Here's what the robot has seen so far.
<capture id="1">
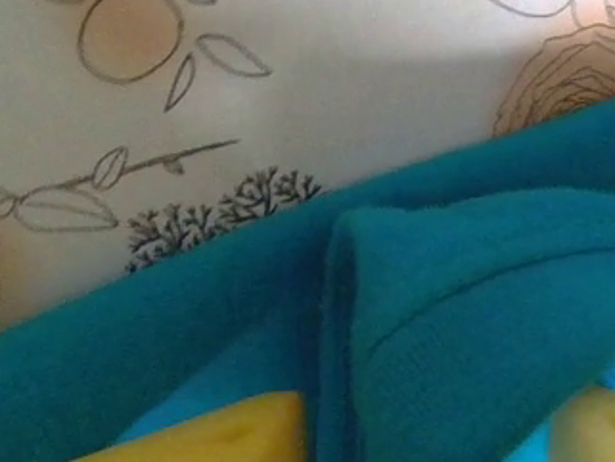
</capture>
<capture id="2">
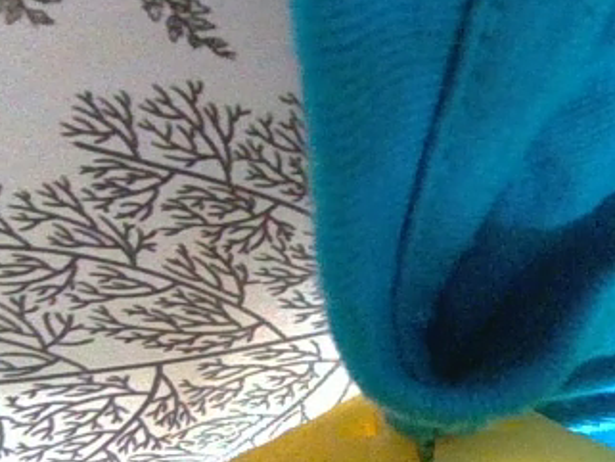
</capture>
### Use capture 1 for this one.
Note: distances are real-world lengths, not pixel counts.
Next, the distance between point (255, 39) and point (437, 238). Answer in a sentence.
Measured in 3D, the distance from point (255, 39) to point (437, 238) is 3.5 cm.

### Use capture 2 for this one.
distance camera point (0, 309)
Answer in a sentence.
Point (0, 309) appears at a camera distance of 8.4 cm.

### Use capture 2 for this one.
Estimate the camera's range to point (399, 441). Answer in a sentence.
The camera's distance to point (399, 441) comes out to 7.8 cm.

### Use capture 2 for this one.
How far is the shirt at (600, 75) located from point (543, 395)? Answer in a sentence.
A straight line from the shirt at (600, 75) to point (543, 395) would be 3.5 cm long.

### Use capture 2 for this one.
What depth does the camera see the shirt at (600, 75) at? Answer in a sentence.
Relative to the camera, the shirt at (600, 75) sits at a depth of 6.8 cm.

